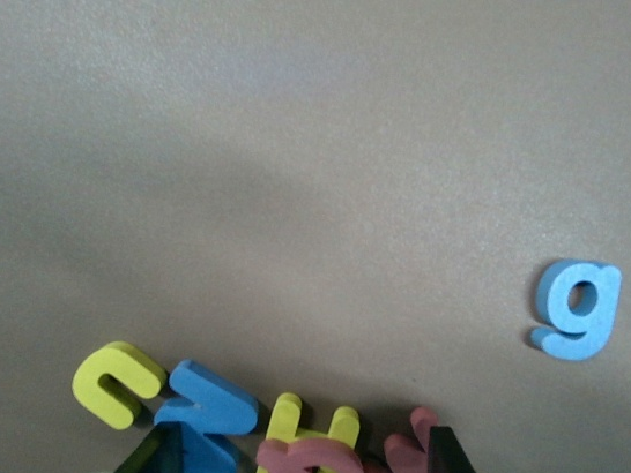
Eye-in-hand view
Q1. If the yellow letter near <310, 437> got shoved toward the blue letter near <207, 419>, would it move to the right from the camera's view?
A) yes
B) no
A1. B) no

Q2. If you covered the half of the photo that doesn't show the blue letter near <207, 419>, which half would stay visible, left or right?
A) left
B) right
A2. A) left

